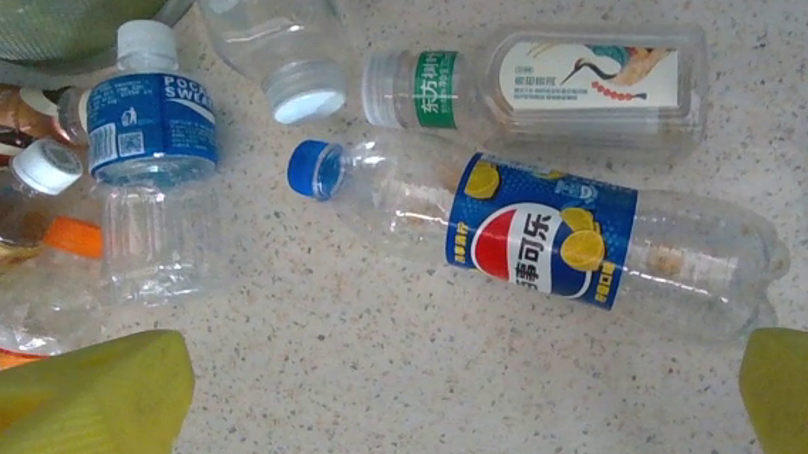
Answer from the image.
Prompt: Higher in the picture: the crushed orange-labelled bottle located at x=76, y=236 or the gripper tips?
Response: the crushed orange-labelled bottle located at x=76, y=236

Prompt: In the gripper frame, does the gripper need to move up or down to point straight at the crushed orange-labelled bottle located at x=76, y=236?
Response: down

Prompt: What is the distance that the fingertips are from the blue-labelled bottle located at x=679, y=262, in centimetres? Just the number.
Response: 16.5

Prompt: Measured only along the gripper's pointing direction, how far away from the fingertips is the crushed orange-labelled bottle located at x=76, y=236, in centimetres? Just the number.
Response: 19.2

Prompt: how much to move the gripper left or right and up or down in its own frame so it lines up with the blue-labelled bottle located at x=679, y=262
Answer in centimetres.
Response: 9.1 right / 7.1 down

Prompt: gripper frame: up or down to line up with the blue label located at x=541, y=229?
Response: down

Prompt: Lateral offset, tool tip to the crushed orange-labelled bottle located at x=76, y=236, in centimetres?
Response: 22.0 left

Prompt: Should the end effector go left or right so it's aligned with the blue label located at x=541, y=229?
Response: right

